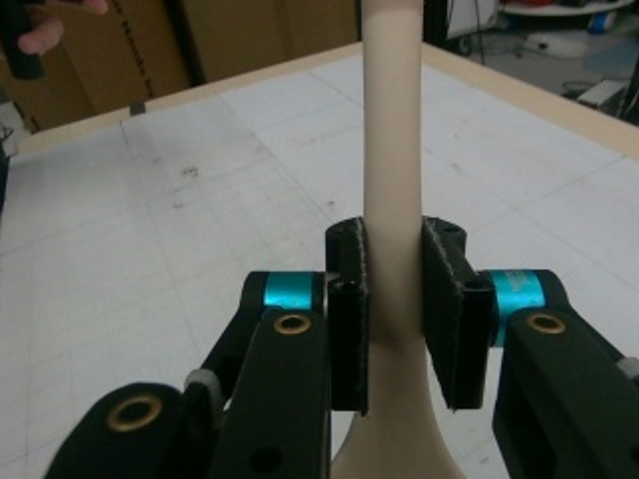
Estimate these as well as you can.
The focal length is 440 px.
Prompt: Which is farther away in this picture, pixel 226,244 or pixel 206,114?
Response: pixel 206,114

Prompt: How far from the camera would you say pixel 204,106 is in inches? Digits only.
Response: 21.8

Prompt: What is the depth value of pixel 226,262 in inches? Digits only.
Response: 12.9

